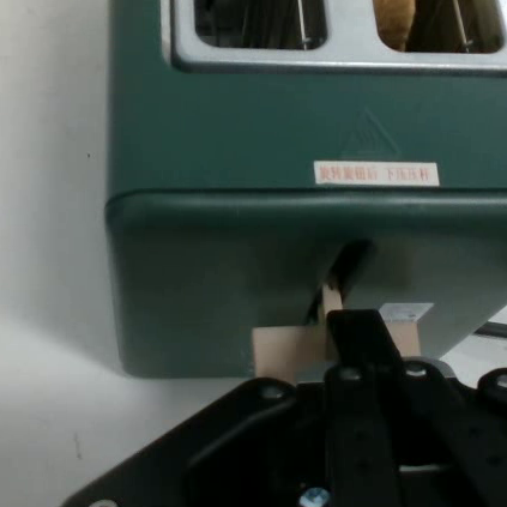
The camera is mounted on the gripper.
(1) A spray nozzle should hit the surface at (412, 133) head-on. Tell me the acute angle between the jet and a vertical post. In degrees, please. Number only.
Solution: 0
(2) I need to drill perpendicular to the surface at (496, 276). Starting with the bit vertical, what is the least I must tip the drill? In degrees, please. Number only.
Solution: 90
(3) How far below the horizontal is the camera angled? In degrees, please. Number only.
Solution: 65
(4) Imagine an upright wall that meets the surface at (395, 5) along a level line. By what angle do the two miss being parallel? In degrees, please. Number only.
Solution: 13
